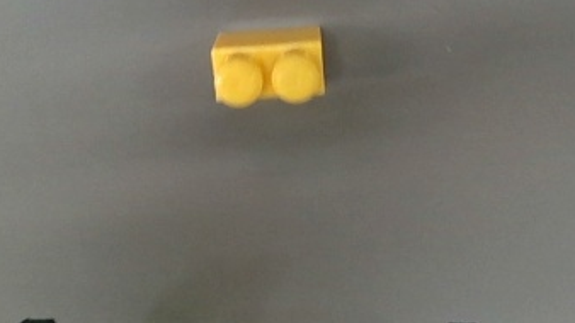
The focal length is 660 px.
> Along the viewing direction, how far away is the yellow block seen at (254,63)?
It's roughly 36.4 centimetres from the lens.
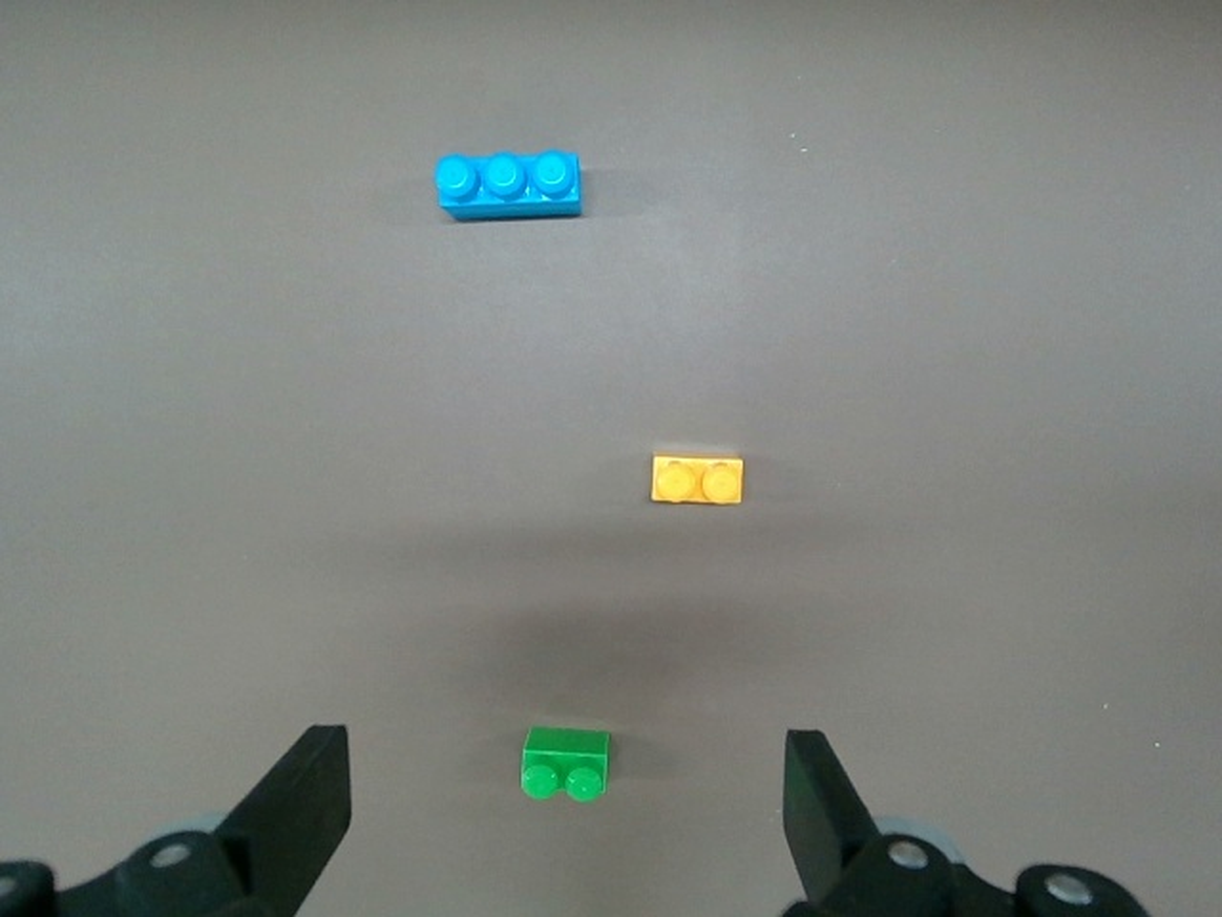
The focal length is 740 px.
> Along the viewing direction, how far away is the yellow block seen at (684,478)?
It's roughly 51.2 centimetres from the lens.
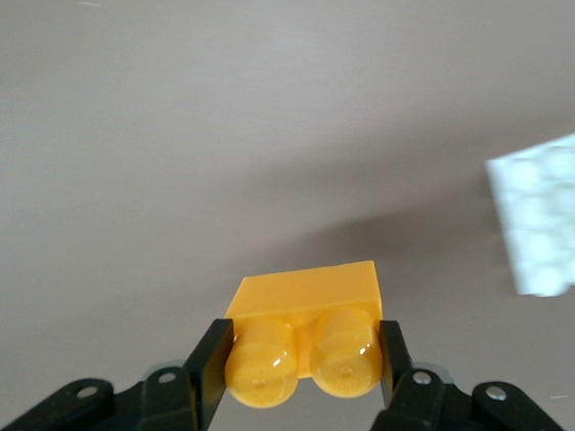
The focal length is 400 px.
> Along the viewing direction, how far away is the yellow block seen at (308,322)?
It's roughly 15.4 centimetres from the lens.
